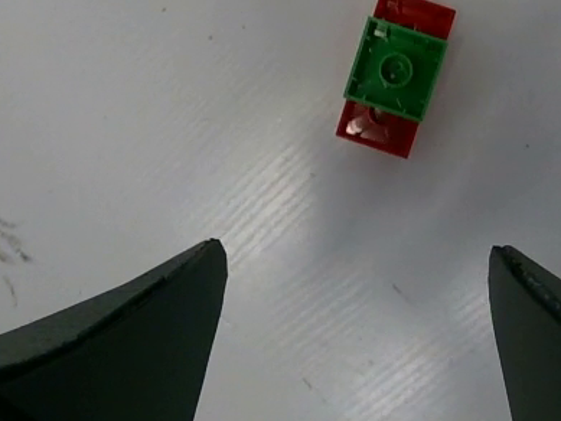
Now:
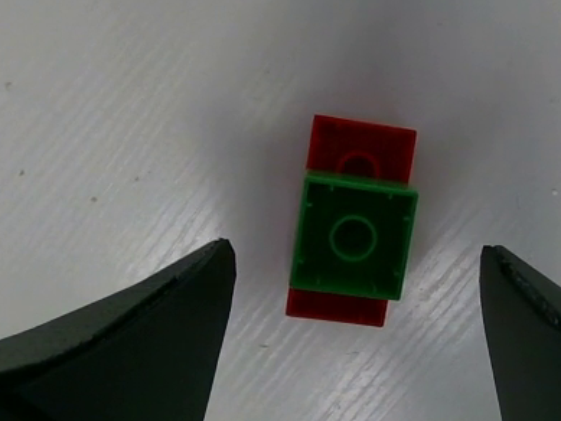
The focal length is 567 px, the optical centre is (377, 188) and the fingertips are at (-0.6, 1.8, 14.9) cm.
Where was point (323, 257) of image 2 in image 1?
[371, 80]
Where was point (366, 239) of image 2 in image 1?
[405, 71]
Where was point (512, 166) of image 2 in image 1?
[528, 64]
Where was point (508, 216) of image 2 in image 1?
[519, 106]
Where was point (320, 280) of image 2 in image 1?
[366, 97]
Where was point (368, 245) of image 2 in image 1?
[405, 77]
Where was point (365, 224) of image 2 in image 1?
[406, 60]
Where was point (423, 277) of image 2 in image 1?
[444, 141]
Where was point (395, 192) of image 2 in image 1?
[431, 39]
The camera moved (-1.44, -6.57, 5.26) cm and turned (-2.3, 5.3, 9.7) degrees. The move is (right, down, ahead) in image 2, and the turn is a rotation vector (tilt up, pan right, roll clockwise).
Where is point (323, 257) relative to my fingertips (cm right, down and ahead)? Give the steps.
Match in image 1: (371, 80)
Lens distortion: small
Corrected for the turn = (371, 80) rotated by (2.3, -5.3, -9.7) degrees = (298, 63)
Shift in y = 63 - 257 = -194 px
Pixels from centre = 63 - 188 = -125 px
Depth = (focal length * move down - pixels from centre * move ahead) / shift = (567 * (-6.57) - (-125) * 5.26) / (-194) = (-3725.19 - (-657.5)) / (-194) = -3067.69 / (-194) = 15.8 cm
Right of the camera = (x - centre x) * depth / focal length = (323 - 377) * 15.8 / 567 = -1.5 cm
Down from the camera = (y - centre y) * depth / focal length = (257 - 188) * 15.8 / 567 = 1.9 cm
From the fingertips = (right, down, depth) - fingertips = (-1.5, 1.9, 15.8) - (-0.6, 1.8, 14.9) = (-0.9, 0.1, 0.9) cm
Between the fingers? yes
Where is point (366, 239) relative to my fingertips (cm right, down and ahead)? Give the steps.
Match in image 1: (405, 71)
Lens distortion: small
Corrected for the turn = (405, 71) rotated by (2.3, -5.3, -9.7) degrees = (330, 48)
Shift in y = 48 - 239 = -191 px
Pixels from centre = 48 - 188 = -140 px
Depth = (focal length * move down - pixels from centre * move ahead) / shift = (567 * (-6.57) - (-140) * 5.26) / (-191) = (-3725.19 - (-736.4)) / (-191) = -2988.79 / (-191) = 15.6 cm
Right of the camera = (x - centre x) * depth / focal length = (366 - 377) * 15.6 / 567 = -0.3 cm
Down from the camera = (y - centre y) * depth / focal length = (239 - 188) * 15.6 / 567 = 1.4 cm
From the fingertips = (right, down, depth) - fingertips = (-0.3, 1.4, 15.6) - (-0.6, 1.8, 14.9) = (0.3, -0.4, 0.7) cm
Between the fingers? maybe
